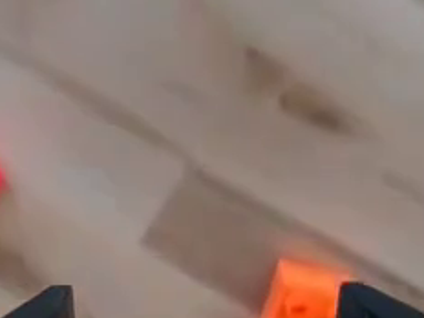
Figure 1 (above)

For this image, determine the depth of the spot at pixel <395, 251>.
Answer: It's roughly 24.2 cm from the lens.
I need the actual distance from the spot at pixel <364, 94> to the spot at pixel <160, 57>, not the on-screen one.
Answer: They're about 7.7 cm apart.
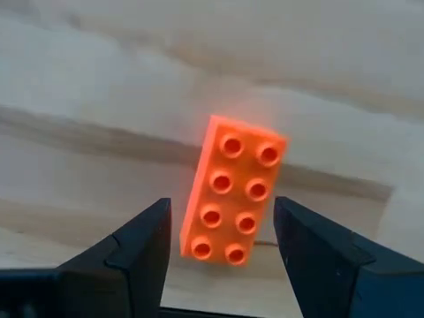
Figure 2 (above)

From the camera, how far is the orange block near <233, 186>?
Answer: That's 12.5 cm.
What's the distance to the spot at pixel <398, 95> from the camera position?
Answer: Estimated at 14.9 cm.
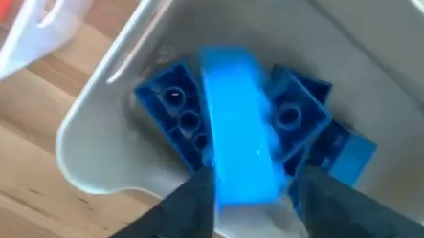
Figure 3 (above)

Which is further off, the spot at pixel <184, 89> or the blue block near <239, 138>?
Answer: My answer is the spot at pixel <184, 89>.
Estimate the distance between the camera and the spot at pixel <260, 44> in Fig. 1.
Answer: That's 22.5 cm.
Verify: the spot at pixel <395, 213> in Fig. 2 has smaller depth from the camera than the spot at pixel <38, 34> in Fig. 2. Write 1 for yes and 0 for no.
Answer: 0
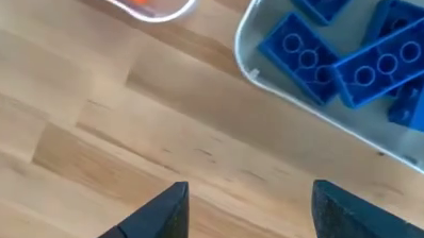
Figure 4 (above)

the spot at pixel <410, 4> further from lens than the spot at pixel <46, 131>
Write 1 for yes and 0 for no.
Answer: 0
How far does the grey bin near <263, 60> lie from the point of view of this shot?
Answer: Looks like 26.3 cm.
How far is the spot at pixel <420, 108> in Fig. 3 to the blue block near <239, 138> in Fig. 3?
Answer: Straight line: 16.0 cm.
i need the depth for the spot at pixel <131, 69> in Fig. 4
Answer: I'd say 27.3 cm.
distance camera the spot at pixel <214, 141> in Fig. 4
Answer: It's roughly 28.1 cm from the lens.
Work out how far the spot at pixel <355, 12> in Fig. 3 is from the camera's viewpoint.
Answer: It's roughly 15.4 cm from the lens.
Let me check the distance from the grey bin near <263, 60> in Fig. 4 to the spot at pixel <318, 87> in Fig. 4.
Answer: Roughly 4.5 cm.
